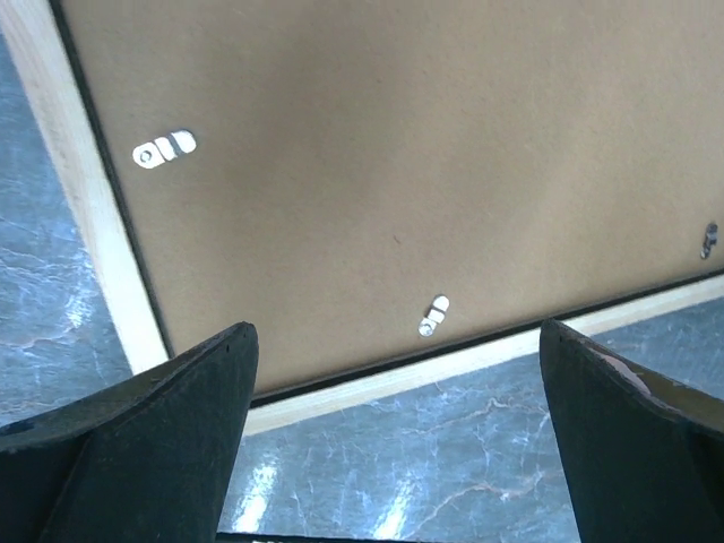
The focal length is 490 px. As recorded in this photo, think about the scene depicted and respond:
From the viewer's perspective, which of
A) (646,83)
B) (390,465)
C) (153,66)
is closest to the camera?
(153,66)

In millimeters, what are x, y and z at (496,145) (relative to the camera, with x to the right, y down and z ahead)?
(64, -60, 227)

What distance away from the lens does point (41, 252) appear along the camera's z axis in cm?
20.7

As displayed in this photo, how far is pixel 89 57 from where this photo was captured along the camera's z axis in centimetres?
17.8

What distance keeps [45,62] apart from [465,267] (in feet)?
0.628

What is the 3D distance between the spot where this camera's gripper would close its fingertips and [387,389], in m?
0.110

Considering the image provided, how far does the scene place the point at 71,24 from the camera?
174 mm

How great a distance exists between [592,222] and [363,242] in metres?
0.127

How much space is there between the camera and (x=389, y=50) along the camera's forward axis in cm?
21.1

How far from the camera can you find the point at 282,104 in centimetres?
20.7

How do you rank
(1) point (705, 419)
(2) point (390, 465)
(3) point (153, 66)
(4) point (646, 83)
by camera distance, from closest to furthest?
(1) point (705, 419)
(3) point (153, 66)
(4) point (646, 83)
(2) point (390, 465)

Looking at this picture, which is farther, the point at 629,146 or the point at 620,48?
the point at 629,146

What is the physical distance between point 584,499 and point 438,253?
0.151 meters

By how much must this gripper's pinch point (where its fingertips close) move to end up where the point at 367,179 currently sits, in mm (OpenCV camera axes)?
(-8, -61, 76)

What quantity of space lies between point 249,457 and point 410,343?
0.106 metres

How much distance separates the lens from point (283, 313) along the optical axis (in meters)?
0.233

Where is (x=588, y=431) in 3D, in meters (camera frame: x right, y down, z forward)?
(0.051, 0.036, 0.105)

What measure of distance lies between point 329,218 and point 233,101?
0.063 metres

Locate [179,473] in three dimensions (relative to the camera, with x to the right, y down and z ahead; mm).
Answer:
(-36, 40, 100)

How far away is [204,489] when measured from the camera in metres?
0.112

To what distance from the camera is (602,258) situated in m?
0.270

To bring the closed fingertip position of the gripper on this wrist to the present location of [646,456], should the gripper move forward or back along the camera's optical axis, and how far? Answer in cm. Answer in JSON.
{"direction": "back", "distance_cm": 6.9}

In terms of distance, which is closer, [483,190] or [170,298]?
[170,298]

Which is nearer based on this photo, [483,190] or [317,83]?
[317,83]

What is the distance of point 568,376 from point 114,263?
0.554ft

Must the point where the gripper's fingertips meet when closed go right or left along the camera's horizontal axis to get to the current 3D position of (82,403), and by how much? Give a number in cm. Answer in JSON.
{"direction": "left", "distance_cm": 6.2}

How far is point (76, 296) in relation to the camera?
21.6 cm
